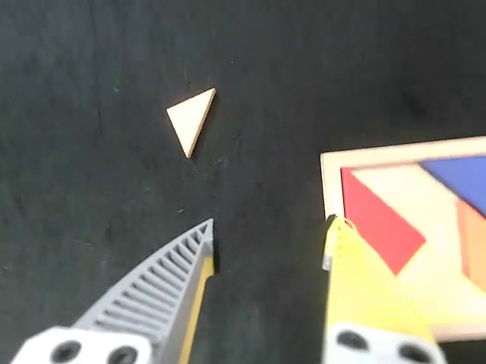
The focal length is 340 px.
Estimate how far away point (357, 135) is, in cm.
22.3
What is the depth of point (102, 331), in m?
0.078
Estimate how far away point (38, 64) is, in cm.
23.7
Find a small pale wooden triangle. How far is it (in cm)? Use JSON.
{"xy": [190, 120], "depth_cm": 22.7}
